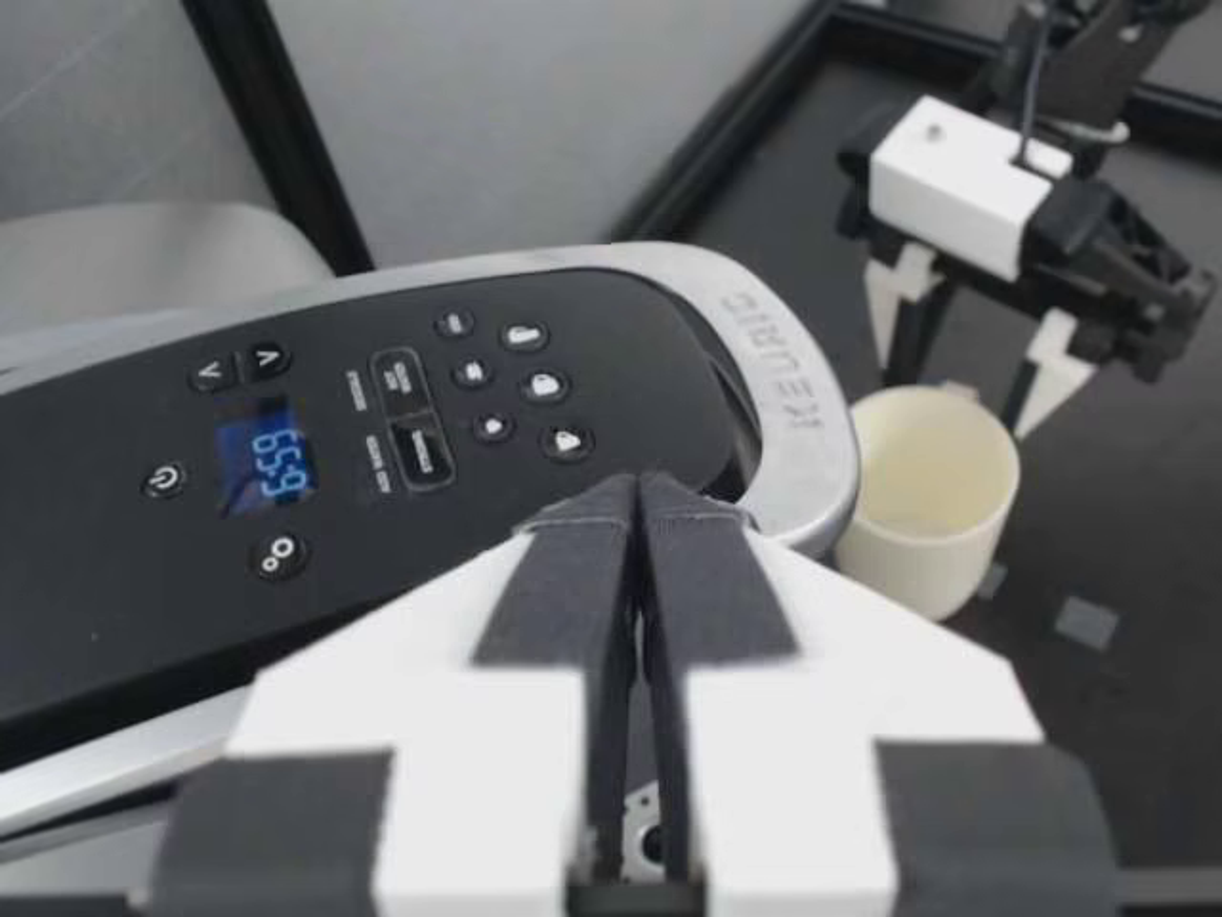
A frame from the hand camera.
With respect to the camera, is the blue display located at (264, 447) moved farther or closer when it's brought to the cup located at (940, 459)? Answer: Farther
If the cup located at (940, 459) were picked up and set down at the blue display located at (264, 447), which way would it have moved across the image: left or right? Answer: Left
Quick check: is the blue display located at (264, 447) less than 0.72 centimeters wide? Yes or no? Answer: No
